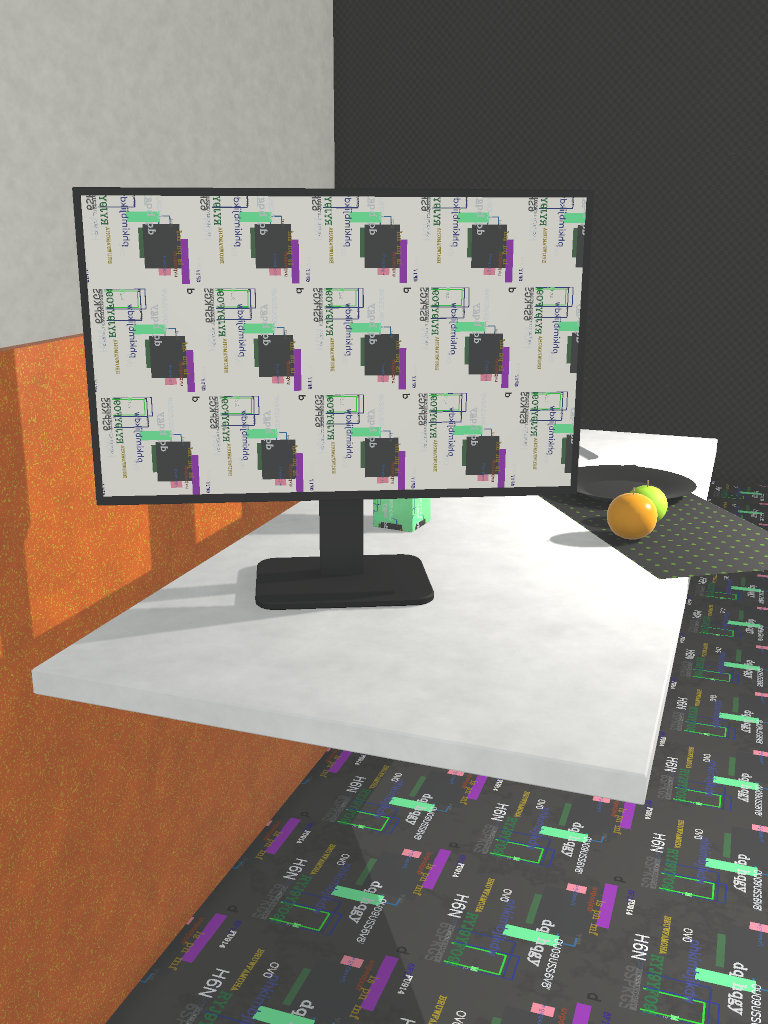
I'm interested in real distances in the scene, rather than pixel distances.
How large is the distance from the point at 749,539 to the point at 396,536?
517 millimetres

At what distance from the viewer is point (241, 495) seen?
128.1 cm

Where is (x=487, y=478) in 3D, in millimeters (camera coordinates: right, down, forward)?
(131, -42, 1306)

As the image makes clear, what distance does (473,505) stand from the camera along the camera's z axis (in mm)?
1686

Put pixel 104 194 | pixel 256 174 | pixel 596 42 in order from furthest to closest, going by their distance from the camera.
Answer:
pixel 256 174 > pixel 596 42 > pixel 104 194

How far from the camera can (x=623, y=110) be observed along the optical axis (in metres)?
4.480

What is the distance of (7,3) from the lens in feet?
11.632

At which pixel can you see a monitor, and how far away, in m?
(333,357), 1.244 m

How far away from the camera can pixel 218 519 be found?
1.721 m

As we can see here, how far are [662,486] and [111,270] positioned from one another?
3.334 feet

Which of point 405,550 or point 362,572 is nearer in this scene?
point 362,572

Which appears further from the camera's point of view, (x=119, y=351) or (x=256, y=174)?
(x=256, y=174)

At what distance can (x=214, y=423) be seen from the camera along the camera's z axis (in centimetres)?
125.3

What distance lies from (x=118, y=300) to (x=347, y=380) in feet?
0.927

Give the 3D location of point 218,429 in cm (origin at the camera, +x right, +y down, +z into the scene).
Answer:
(-20.1, -10.0, 125.5)

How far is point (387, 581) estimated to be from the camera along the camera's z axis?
51.64 inches

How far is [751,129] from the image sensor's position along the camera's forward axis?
4.232 meters

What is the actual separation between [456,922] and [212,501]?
3.015ft
